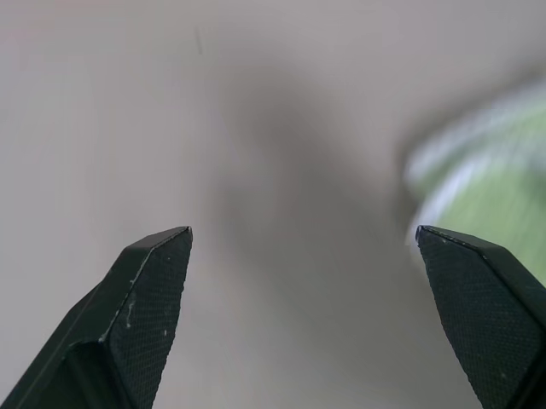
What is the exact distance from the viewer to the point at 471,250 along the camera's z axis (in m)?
0.074

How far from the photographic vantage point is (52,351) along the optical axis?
5.6cm

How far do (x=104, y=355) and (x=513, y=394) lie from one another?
2.93 inches

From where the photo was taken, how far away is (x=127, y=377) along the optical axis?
62 mm

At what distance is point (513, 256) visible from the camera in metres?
0.073

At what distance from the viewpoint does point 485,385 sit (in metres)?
0.069

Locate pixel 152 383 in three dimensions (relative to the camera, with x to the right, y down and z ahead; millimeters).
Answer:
(-26, 38, 71)

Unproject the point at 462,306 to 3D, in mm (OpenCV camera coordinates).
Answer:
(45, 24, 79)

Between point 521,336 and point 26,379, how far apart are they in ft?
0.280

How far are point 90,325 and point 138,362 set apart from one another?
14 mm

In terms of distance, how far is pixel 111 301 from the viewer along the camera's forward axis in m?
0.062

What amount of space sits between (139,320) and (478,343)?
0.237ft

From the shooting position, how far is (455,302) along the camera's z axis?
8.3cm

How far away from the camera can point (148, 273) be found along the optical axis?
7.2 centimetres

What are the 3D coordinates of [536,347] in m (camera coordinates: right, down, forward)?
(0.045, 0.025, 0.057)

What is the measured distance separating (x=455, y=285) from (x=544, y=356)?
0.089 feet

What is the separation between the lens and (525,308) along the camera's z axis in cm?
6.0
